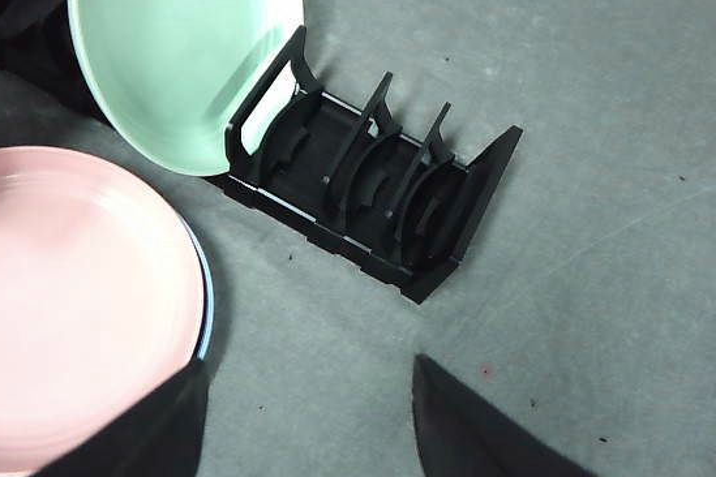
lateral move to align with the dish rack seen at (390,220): right 5.2 centimetres
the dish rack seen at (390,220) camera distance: 37.7 centimetres
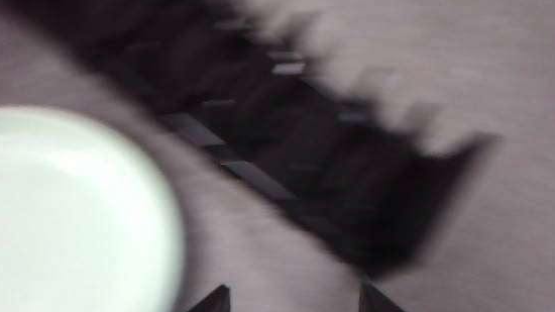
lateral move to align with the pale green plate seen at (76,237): left 14.9 centimetres
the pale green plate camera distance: 31.3 centimetres
